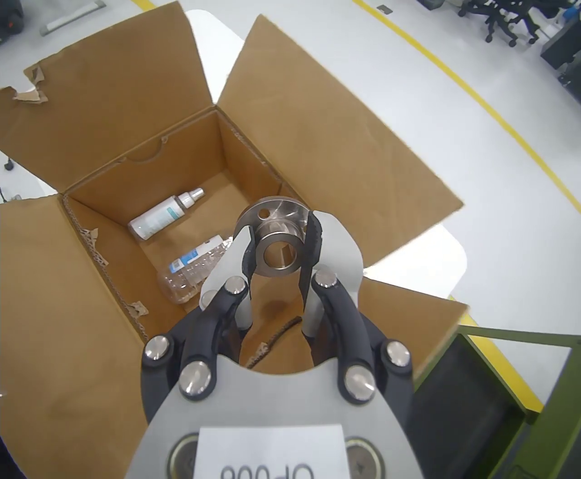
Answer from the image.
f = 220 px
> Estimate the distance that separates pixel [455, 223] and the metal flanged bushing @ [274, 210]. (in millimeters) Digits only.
1479
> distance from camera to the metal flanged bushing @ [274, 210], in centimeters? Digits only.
12.6
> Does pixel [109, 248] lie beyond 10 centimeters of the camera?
yes
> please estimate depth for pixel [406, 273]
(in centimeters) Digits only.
43.6
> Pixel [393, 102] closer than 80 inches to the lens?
yes
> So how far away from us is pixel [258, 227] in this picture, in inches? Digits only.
5.0
